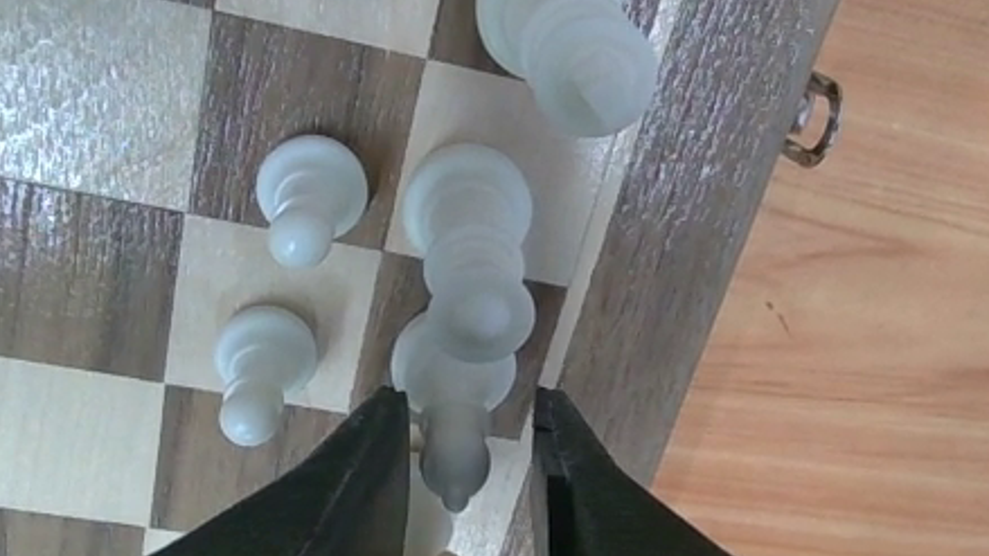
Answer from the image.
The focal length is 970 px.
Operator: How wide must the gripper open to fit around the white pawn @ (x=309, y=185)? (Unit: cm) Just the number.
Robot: 1.5
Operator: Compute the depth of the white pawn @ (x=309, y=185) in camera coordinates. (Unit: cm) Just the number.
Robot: 13.9
